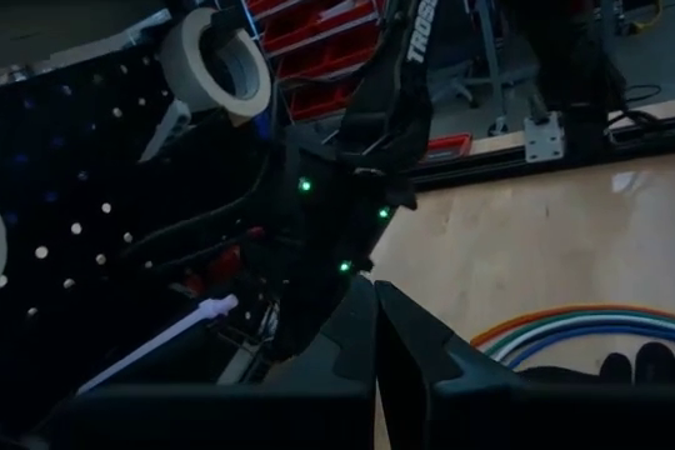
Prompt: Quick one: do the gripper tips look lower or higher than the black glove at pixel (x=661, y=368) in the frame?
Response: Higher.

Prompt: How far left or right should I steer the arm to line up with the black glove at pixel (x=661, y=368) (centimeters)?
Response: Right 24.3 centimeters.

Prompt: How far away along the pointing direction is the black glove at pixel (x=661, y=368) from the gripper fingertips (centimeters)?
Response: 15.7 centimeters.

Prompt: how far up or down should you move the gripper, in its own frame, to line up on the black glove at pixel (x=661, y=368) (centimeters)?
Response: Down 15.1 centimeters.

